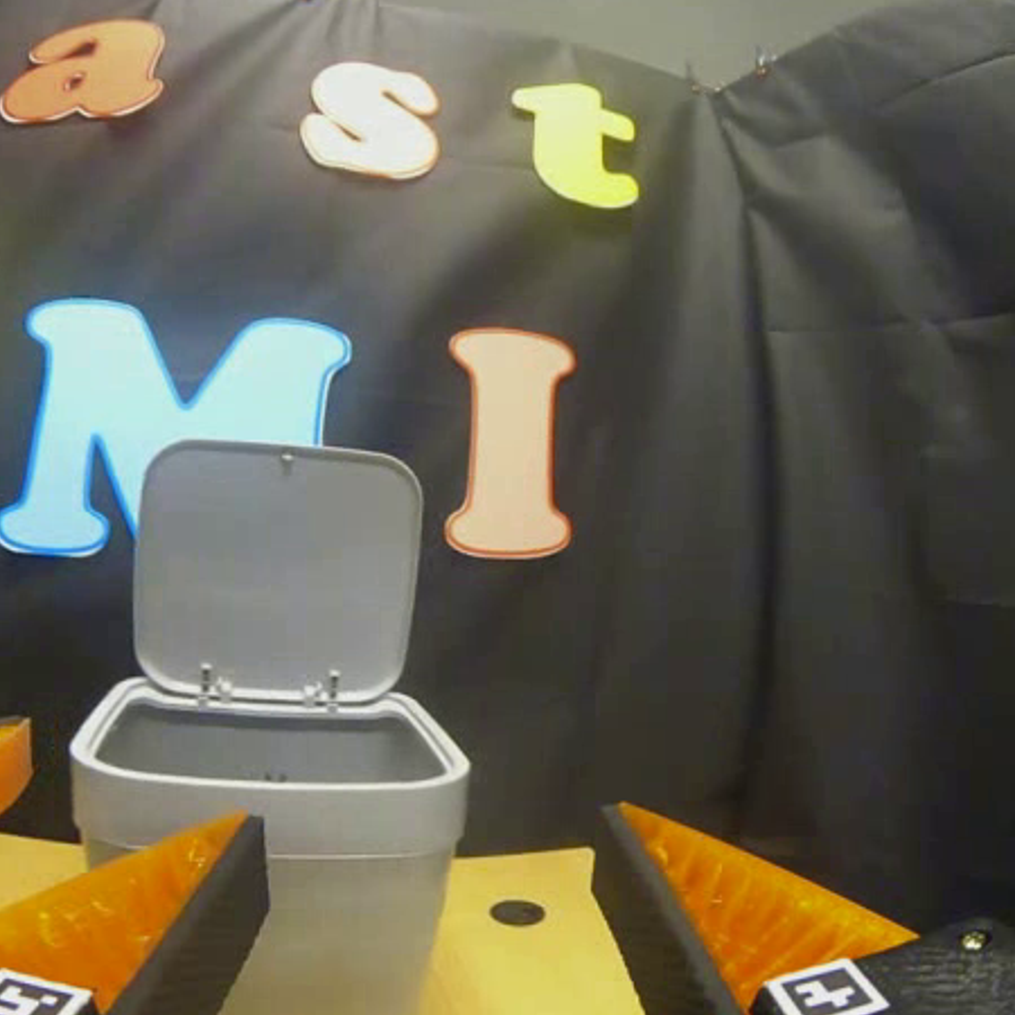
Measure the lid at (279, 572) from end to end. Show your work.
Actual span ≈ 20.7 cm
Edges: (133, 561), (416, 583)
Span in pixels = √((416 - 133)² + (583 - 561)²) = 284 px
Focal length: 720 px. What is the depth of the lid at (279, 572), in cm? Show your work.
Distance from the camera = focal length · actual span / span in pixels = 720 · 20.7 / 284 = 52.5 cm
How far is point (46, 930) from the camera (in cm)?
8.2
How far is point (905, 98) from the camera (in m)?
0.730
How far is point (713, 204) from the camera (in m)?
0.978
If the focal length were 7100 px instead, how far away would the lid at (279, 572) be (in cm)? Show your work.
Distance from the camera = focal length · actual span / span in pixels = 7100 · 20.7 / 284 = 517.5 cm
